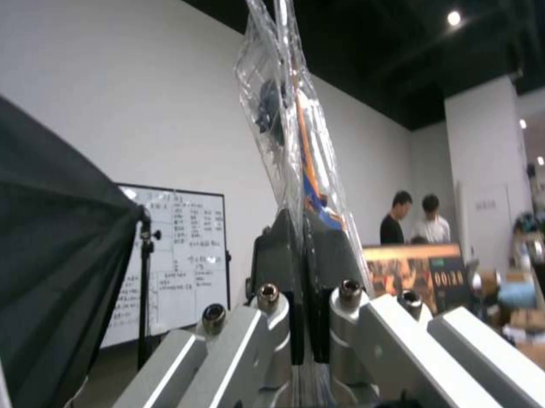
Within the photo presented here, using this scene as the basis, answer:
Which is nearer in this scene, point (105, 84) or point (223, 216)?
point (105, 84)

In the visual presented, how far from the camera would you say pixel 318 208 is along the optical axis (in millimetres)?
135

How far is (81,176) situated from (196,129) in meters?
1.848

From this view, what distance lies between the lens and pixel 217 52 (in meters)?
2.842

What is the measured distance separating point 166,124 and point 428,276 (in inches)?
83.46

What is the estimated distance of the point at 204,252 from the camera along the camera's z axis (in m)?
2.486

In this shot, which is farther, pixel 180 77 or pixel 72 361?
pixel 180 77

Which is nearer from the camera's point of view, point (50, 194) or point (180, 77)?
point (50, 194)

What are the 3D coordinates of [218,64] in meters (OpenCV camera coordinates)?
(-0.551, -1.057, 2.833)

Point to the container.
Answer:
[290,112]

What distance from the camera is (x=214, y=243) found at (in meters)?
2.544

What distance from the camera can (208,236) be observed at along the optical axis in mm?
2553

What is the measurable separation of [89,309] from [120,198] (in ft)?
0.858

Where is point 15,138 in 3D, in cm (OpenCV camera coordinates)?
(-66.6, -12.7, 71.9)

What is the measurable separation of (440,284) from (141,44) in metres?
2.485

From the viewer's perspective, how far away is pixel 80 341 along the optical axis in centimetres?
72.5

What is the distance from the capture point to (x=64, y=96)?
6.223 ft

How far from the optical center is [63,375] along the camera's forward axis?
68.0 centimetres
